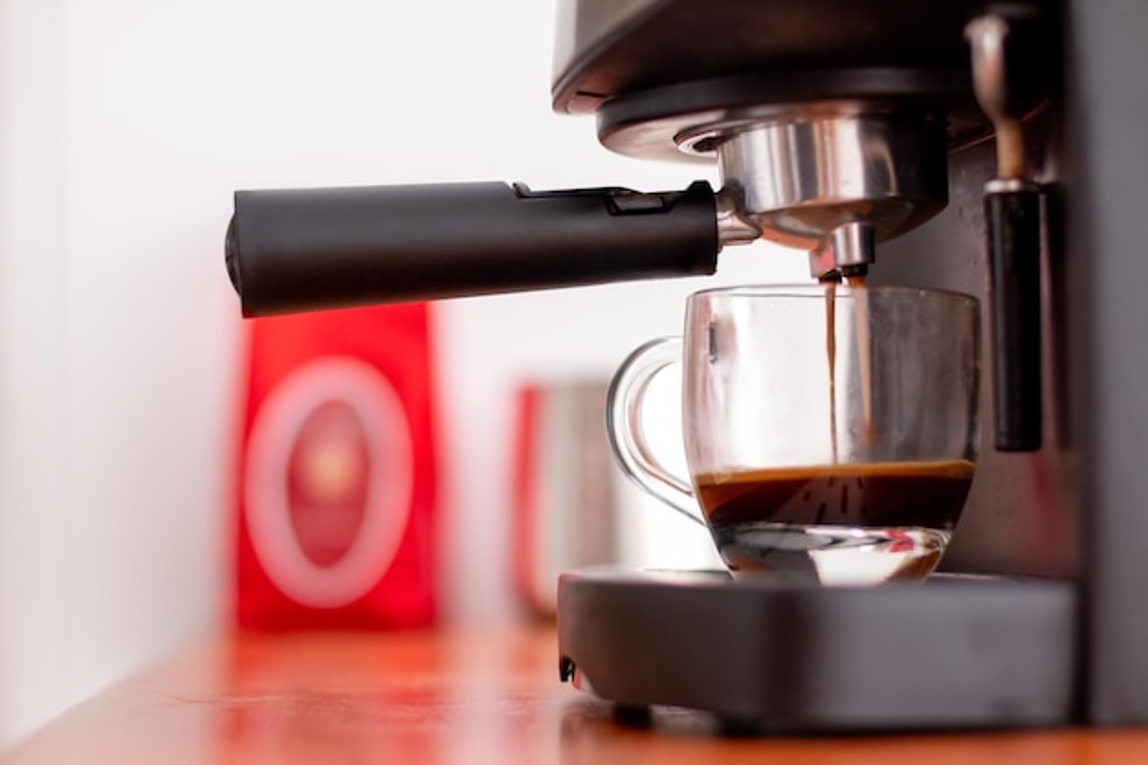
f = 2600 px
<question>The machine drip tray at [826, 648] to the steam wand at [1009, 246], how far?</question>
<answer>0.122 meters.</answer>
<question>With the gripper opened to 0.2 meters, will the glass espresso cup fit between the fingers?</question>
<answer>Yes.</answer>
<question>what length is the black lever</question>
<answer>0.139 meters.</answer>
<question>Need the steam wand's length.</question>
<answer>0.119 meters.</answer>
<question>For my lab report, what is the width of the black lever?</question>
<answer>0.032 meters.</answer>
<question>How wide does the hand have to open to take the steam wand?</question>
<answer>0.013 meters.</answer>
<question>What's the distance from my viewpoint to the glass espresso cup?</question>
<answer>0.740 meters.</answer>
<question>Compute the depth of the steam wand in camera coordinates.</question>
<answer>0.714 meters.</answer>
